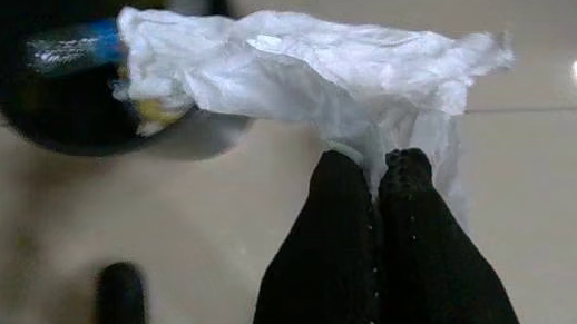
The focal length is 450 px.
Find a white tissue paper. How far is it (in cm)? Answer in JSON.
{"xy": [379, 88], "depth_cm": 12.0}
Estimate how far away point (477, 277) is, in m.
0.062
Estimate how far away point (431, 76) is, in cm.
12.1
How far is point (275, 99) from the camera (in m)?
0.116
